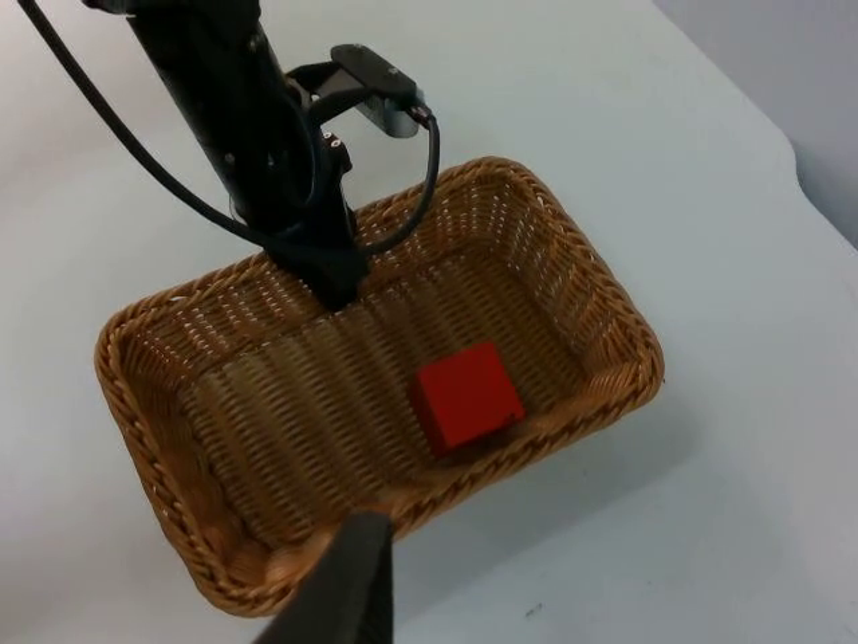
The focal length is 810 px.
**If the cube located at (465, 395) is your reference, is the basket located at (590, 282) up or down in this image?**
Up

**With the gripper camera fixed, should the basket located at (590, 282) be shifted right or left to centre it horizontally?**
Left

**From this view, does the cube located at (465, 395) appear wider than 40 mm?**
Yes

